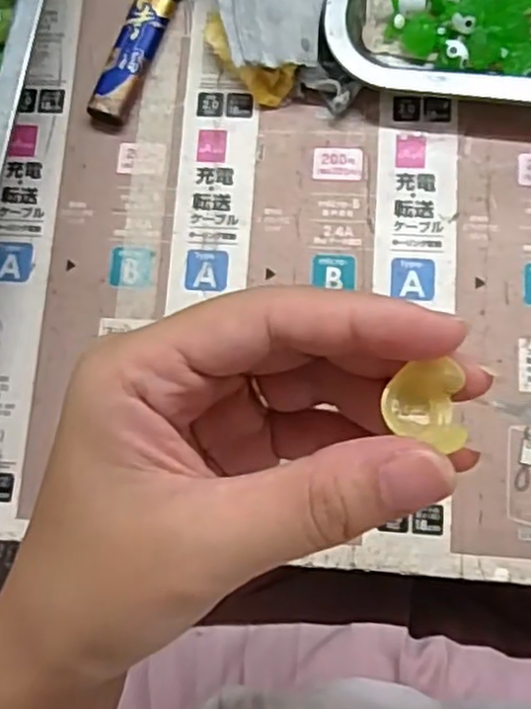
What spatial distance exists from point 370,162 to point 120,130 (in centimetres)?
12.4

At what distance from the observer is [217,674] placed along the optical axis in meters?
0.33

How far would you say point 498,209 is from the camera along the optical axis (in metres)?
0.32

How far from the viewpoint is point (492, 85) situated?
1.026 feet

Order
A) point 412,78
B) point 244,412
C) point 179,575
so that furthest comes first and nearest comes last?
point 412,78
point 244,412
point 179,575

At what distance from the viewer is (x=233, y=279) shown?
325 millimetres

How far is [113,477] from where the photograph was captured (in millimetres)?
156

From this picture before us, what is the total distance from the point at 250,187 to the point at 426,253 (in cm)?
8.9

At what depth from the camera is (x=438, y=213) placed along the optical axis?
32.3 cm

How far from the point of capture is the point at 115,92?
0.33 metres

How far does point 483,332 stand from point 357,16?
16.5 centimetres

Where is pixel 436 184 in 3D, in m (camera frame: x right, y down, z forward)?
(0.081, -0.080, 0.325)

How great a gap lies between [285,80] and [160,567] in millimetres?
256

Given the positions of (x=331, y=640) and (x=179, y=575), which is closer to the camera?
(x=179, y=575)

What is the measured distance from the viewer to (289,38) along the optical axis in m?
0.32

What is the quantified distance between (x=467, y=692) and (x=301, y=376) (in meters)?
0.22

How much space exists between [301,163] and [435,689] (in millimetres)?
249

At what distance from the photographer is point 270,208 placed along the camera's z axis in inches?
12.97

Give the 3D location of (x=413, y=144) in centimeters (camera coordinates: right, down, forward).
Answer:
(7.0, -10.0, 32.9)

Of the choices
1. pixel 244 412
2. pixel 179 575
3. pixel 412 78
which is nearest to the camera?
pixel 179 575

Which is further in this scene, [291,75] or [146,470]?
[291,75]

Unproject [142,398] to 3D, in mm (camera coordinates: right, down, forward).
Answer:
(-28, 10, 156)

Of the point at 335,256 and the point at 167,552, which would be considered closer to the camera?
the point at 167,552
